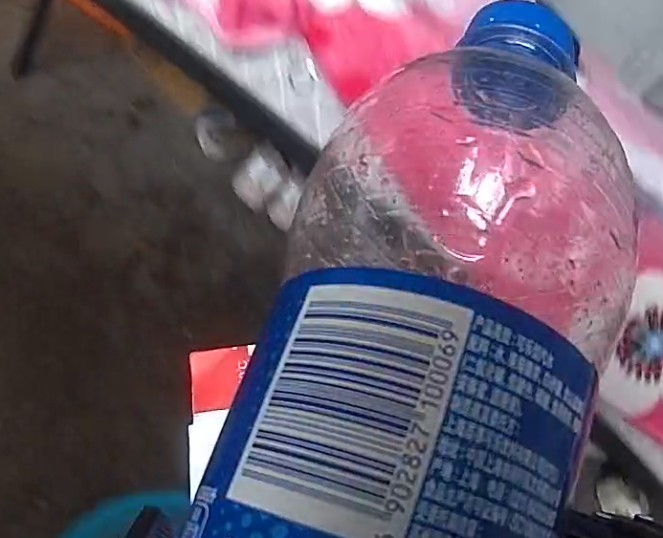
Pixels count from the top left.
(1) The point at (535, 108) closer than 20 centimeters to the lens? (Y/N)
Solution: Y
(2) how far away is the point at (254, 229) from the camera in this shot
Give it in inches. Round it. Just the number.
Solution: 44
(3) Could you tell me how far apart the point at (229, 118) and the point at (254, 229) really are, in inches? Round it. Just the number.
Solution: 12
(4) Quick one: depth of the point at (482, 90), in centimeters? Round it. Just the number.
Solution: 11
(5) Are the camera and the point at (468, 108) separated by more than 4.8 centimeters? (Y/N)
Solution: Y
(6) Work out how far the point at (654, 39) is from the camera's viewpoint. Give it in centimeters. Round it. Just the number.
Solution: 275
